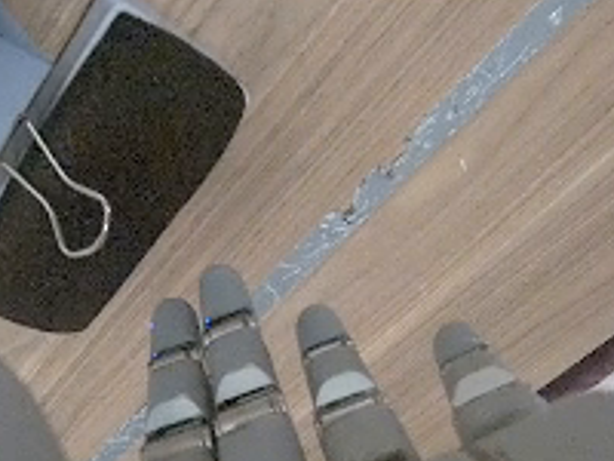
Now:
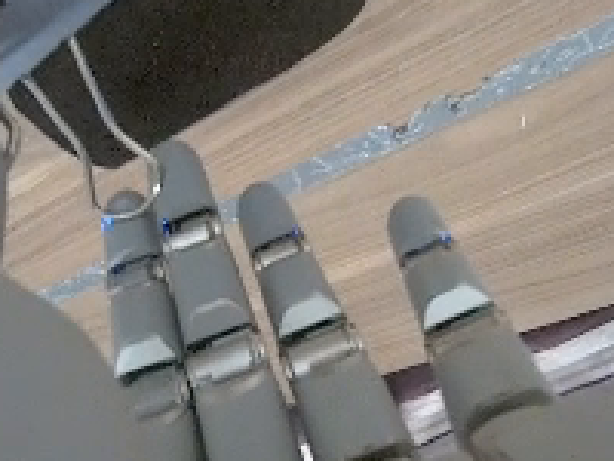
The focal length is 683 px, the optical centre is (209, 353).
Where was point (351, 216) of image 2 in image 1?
[349, 301]
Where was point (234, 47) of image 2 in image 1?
[148, 187]
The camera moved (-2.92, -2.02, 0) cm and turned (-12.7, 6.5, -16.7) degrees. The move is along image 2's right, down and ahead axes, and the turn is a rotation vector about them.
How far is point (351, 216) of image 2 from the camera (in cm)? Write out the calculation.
In image 1: (349, 301)
Lens distortion: small, but non-square pixels can throw off triangulation
Depth: about 34.6 cm
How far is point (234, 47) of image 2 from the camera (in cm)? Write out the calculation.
In image 1: (148, 187)
Lens distortion: small, but non-square pixels can throw off triangulation
Depth: about 20.4 cm
